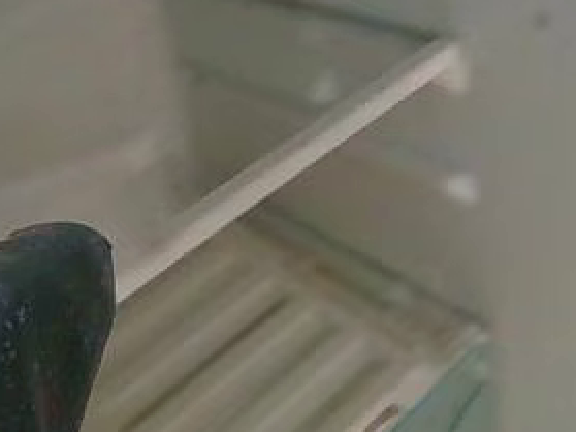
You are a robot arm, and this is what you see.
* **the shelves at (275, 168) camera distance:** 12.2 in.
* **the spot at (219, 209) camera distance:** 11.8 in.
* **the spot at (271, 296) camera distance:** 19.3 in.
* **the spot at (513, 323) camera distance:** 17.5 in.
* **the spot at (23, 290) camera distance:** 3.1 in.
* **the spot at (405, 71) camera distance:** 13.4 in.
